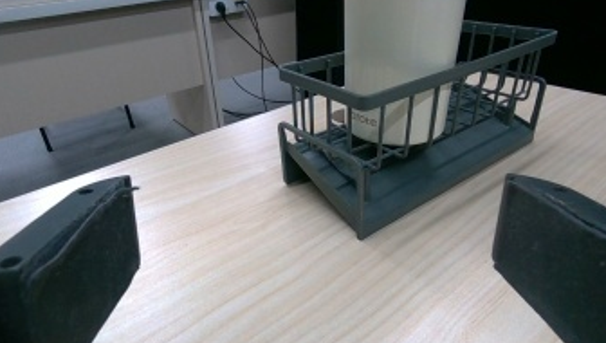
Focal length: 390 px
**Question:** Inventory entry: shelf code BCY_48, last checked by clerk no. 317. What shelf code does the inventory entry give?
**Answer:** The shelf code is BCY_48.

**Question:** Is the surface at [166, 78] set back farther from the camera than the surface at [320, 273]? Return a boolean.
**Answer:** True

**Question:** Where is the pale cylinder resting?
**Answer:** Inside the dark wire rack

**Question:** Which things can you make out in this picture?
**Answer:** I can see a dark wire rack, a pale cylindrical container, a table, some black cables and two dark gripper fingers.

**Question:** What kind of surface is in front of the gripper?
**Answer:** It is a light wood-grain tabletop.

